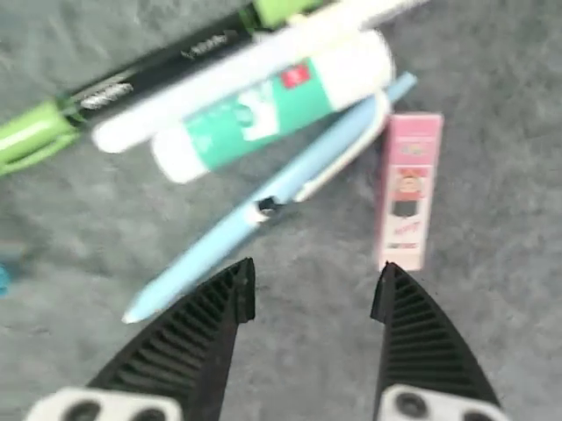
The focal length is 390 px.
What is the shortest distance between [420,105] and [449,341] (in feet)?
0.32

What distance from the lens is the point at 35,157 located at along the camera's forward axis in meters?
0.15

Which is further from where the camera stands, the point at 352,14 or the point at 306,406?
the point at 306,406

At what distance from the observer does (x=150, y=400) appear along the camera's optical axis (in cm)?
7.3

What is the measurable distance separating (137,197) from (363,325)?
115mm

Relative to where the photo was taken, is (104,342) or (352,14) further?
(104,342)

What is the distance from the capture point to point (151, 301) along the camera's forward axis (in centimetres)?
16.7

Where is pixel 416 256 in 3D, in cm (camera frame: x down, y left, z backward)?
(1.9, -5.2, -16.2)

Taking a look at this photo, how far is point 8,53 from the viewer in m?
0.14

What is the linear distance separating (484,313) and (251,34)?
157 millimetres

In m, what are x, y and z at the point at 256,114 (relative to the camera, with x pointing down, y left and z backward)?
(-0.033, 0.011, -0.136)

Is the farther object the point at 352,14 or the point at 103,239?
the point at 103,239

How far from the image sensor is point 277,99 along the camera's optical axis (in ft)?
0.44

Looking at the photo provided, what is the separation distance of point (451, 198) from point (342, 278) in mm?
57

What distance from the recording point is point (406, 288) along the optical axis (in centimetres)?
11.5

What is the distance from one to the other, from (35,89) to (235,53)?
7.6 cm

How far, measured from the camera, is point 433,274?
6.97 inches

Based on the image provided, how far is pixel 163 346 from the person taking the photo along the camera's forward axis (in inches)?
3.64

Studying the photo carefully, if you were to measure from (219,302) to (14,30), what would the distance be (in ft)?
0.41

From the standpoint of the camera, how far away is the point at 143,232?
0.544 feet

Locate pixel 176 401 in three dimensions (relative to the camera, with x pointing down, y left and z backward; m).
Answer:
(0.037, 0.022, -0.078)
